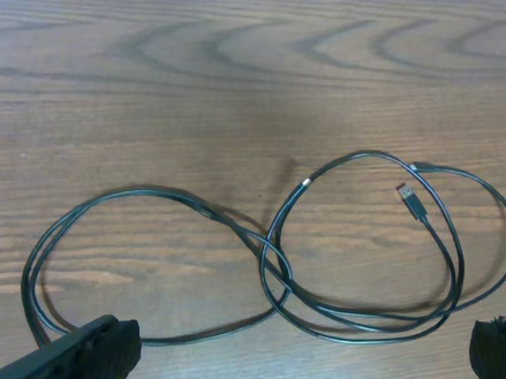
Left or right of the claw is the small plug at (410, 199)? right
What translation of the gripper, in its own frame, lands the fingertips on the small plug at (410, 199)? right by 115 mm / down by 103 mm / forward by 306 mm
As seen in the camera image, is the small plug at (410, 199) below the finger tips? no
